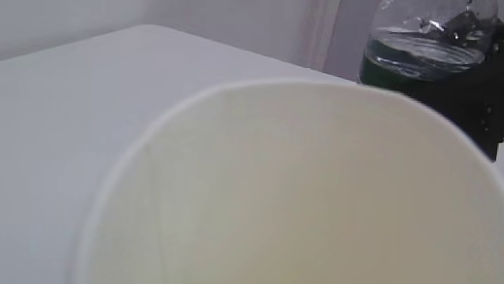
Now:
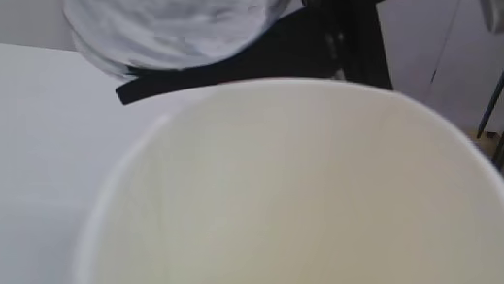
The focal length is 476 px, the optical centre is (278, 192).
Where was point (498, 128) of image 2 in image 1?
out of view
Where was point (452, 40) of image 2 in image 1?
out of view
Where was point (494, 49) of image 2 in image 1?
out of view
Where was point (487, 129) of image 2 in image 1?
out of view
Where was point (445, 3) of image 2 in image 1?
out of view
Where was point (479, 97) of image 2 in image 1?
out of view
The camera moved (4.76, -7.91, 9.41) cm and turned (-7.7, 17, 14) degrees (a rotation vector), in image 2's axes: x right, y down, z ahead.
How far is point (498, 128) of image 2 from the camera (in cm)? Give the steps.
In image 1: out of view, so can't triangulate
Depth by eye: about 180.5 cm
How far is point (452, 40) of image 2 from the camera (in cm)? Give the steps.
In image 1: out of view, so can't triangulate
Depth by eye: about 165.2 cm
